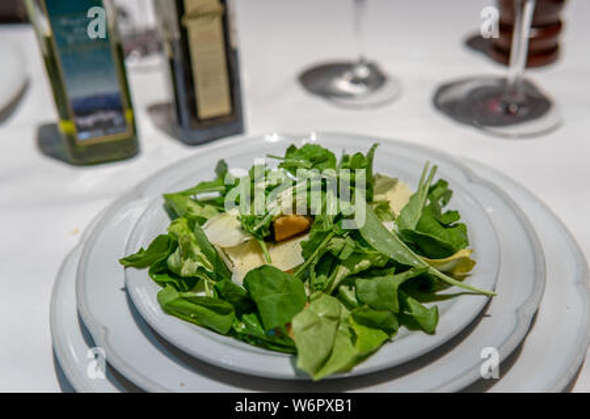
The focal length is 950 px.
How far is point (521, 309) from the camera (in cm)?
53.0
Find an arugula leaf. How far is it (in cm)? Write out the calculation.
Pixel: (403, 250)
Endpoints: (362, 225), (494, 295)
Size in the image = sqrt((494 - 362)**2 + (295 - 225)**2) = 149 px
True size ~ 8.6 cm
Depth = focal length * true size / size in the image = 950 * 8.6 / 149 = 54.8 cm
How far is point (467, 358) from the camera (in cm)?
50.8
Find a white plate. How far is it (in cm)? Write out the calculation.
Pixel: (206, 377)
Endpoints: (80, 307), (540, 295)
Size in the image = sqrt((540 - 80)**2 + (307 - 295)**2) = 460 px
True size ~ 25.9 cm
Depth = focal length * true size / size in the image = 950 * 25.9 / 460 = 53.5 cm
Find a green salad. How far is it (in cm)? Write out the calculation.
Pixel: (311, 257)
Endpoints: (122, 259), (471, 252)
Size in the image = sqrt((471 - 122)**2 + (259 - 252)**2) = 349 px
True size ~ 20.4 cm
Depth = focal length * true size / size in the image = 950 * 20.4 / 349 = 55.5 cm
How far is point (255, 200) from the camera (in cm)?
57.9
